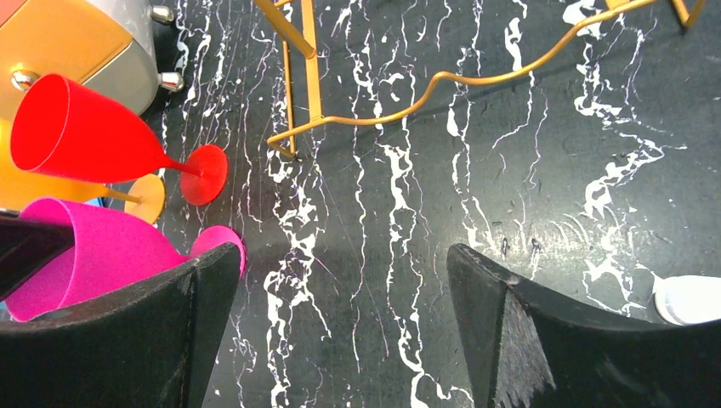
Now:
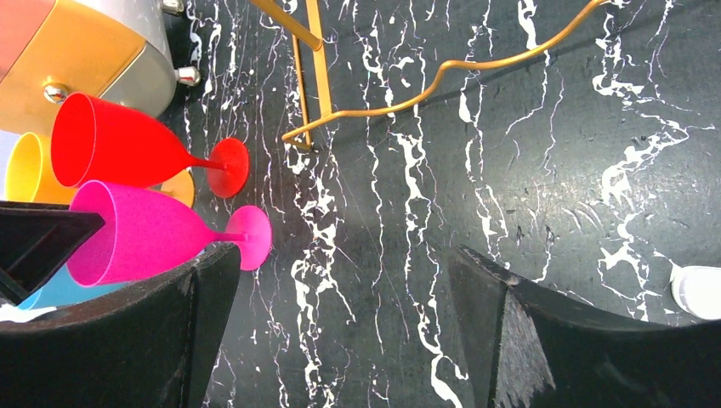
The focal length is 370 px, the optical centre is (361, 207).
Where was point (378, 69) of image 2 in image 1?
[368, 83]
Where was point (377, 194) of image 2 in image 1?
[360, 204]
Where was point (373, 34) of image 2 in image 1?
[365, 51]
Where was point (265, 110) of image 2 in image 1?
[249, 118]
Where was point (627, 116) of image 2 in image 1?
[607, 135]
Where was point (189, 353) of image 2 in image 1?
on the gripper
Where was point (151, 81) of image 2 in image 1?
[131, 82]
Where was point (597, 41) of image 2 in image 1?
[577, 66]
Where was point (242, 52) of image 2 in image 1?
[231, 62]
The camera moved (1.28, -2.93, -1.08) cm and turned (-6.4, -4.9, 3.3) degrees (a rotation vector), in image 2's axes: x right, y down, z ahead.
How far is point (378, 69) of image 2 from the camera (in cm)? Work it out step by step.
Match in image 1: (368, 83)
Lens distortion: small
Corrected for the turn = (368, 83) rotated by (6.4, 4.9, -3.3) degrees = (392, 33)
Shift in y = 33 - 69 = -36 px
Pixels from centre = 33 - 207 = -174 px
Depth = (focal length × move down - pixels from centre × move ahead) / shift = (370 × (-2.93) - (-174) × (-1.08)) / (-36) = (-1084.1 - 187.92) / (-36) = -1272.02 / (-36) = 35.3 cm
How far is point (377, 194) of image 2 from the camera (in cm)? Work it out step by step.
Match in image 1: (360, 204)
Lens distortion: small
Corrected for the turn = (360, 204) rotated by (6.4, 4.9, -3.3) degrees = (390, 162)
Shift in y = 162 - 194 = -32 px
Pixels from centre = 162 - 207 = -45 px
Depth = (focal length × move down - pixels from centre × move ahead) / shift = (370 × (-2.93) - (-45) × (-1.08)) / (-32) = (-1084.1 - 48.6) / (-32) = -1132.7 / (-32) = 35.4 cm
